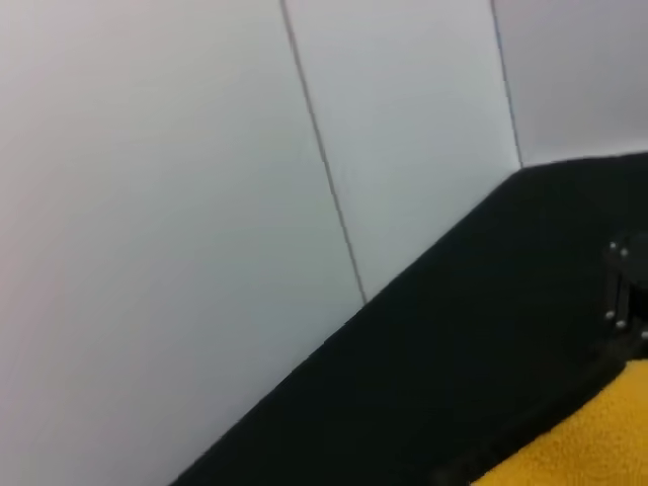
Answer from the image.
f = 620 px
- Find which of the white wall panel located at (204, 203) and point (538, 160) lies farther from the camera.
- Point (538, 160)
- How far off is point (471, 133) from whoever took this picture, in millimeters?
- 761 millimeters
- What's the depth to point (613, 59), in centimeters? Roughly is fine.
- 75 centimeters
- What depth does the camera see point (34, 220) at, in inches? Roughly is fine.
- 15 inches
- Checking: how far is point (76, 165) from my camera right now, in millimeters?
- 390 millimeters
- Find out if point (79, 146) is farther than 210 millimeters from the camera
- Yes
